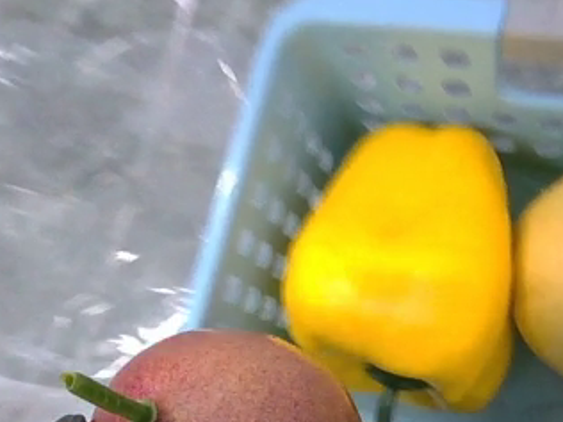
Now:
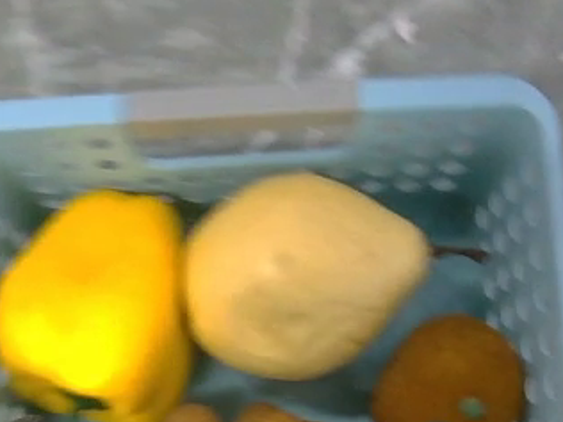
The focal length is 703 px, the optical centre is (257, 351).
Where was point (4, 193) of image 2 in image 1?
[324, 101]
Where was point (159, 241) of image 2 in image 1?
[497, 197]
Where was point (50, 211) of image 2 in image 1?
[365, 133]
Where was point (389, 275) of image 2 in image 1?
out of view
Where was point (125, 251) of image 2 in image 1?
[452, 199]
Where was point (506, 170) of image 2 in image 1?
out of view
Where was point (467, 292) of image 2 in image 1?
out of view
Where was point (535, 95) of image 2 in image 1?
out of view
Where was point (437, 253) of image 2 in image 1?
out of view
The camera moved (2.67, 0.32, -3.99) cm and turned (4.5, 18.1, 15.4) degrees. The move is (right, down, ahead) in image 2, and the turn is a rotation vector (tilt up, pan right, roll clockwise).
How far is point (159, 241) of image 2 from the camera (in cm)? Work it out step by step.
Match in image 1: (497, 197)
Lens distortion: small
Without the rotation = (497, 197) rotated by (-4.5, -18.1, -15.4) degrees = (228, 234)
Parallax in x = 228 − 159 = 69 px
Pixels from centre = 228 − 257 = -29 px
Depth = (focal length × move right − pixels from centre × move ahead) / parallax = (703 × 2.67 − (-29) × (-3.99)) / 69 = (1877.01 − 115.71) / 69 = 1761.3 / 69 = 25.5 cm
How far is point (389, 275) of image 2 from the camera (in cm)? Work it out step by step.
Match in image 1: out of view, so can't triangulate
Depth ≈ 24.1 cm
